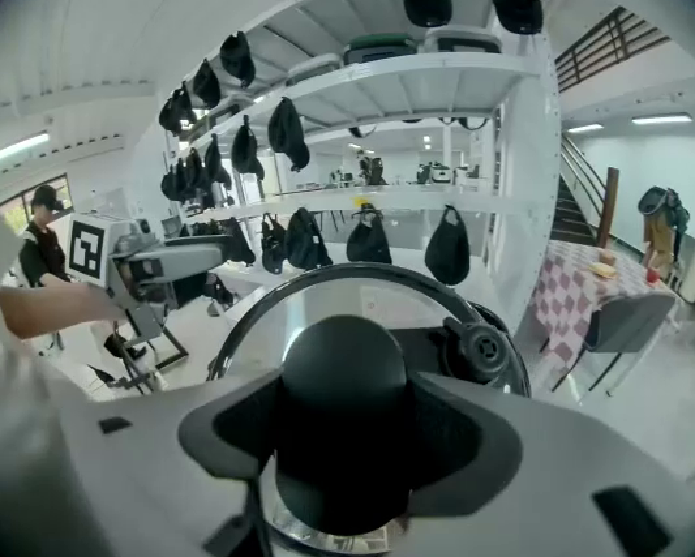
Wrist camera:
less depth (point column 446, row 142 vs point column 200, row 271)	Point column 200, row 271.
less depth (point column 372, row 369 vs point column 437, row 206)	Point column 372, row 369.
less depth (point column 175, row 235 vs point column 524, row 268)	Point column 524, row 268.
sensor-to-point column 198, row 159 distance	83 cm.
